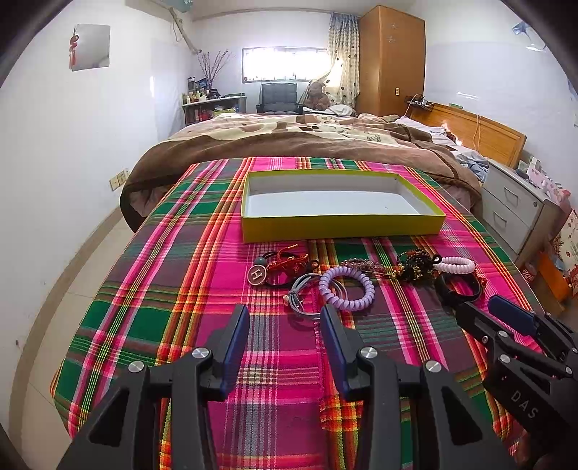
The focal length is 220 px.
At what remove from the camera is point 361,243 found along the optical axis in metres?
0.256

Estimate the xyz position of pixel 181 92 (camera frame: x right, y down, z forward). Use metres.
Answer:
(-1.274, -1.943, 1.936)

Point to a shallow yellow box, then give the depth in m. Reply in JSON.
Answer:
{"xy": [343, 224], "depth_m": 0.247}

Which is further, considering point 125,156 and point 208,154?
point 125,156

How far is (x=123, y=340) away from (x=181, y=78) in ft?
9.843

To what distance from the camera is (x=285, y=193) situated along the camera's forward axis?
1.148ft

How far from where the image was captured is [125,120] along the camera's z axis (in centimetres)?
118.1

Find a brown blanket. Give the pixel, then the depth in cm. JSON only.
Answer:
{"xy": [289, 141], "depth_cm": 85.2}

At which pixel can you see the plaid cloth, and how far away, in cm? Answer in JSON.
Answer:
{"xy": [181, 289], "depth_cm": 19.8}

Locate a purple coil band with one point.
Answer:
(346, 288)

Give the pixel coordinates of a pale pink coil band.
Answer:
(454, 264)

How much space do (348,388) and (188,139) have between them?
0.996 meters

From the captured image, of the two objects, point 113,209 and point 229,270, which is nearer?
point 229,270

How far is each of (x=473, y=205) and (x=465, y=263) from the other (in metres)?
1.045

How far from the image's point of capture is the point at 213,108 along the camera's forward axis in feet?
7.386

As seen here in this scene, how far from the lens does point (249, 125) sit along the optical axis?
1035mm

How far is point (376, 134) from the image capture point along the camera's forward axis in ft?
3.676

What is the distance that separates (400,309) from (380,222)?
11.2 cm

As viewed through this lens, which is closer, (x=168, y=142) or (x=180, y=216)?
(x=180, y=216)

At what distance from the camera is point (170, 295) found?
0.191 meters

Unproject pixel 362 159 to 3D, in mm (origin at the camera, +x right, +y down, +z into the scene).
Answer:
(299, -368, 788)

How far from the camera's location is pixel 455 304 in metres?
0.172

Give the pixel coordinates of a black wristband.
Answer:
[457,288]
